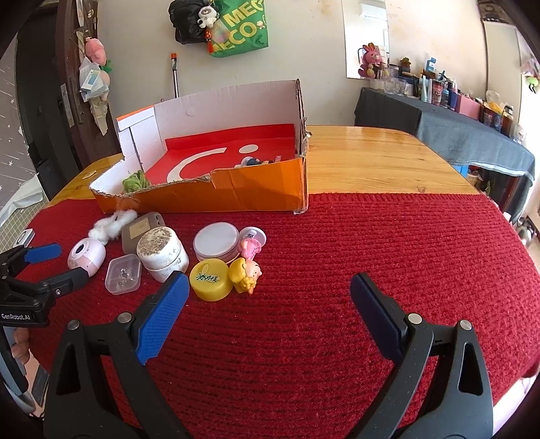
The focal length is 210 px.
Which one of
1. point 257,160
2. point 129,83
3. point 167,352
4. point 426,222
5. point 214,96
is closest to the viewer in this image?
point 167,352

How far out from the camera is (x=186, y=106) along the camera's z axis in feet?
1.07

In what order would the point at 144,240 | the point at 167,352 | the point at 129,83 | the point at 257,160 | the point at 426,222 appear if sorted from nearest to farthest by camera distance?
the point at 167,352
the point at 144,240
the point at 426,222
the point at 257,160
the point at 129,83

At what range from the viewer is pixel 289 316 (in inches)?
4.56

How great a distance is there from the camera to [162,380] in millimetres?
82

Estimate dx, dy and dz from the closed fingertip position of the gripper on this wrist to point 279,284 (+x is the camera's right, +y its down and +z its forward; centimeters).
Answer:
(0.6, 1.0, 0.6)

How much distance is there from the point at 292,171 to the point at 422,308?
14.3 centimetres

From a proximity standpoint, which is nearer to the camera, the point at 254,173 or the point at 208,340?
the point at 208,340

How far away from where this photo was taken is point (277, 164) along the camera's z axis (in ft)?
0.51

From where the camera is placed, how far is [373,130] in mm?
407

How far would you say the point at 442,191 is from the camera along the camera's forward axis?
20.6 centimetres

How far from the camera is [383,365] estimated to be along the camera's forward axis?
0.263 ft

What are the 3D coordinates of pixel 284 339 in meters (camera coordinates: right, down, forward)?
(0.009, 0.071, 0.105)

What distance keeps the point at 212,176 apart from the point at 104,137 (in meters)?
1.41

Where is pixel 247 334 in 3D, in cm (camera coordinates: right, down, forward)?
(-1.3, 7.0, 10.9)

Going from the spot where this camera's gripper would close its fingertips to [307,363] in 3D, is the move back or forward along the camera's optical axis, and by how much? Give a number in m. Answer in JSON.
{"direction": "back", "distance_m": 0.038}

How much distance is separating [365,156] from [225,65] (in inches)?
44.91

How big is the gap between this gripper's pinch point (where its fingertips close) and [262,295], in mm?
17

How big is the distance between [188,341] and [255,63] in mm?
1306

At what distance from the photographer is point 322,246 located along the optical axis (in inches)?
6.20

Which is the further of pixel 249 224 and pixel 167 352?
pixel 249 224

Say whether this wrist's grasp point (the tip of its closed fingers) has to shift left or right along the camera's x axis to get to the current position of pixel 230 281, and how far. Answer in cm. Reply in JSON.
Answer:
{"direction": "left", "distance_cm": 2.6}

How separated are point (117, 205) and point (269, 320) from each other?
0.21 metres

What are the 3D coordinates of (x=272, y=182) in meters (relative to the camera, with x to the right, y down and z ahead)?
(0.004, -0.027, 0.166)

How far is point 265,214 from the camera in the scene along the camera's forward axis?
0.19 m

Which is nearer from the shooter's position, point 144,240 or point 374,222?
point 144,240

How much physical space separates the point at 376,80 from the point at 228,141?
1.08 metres
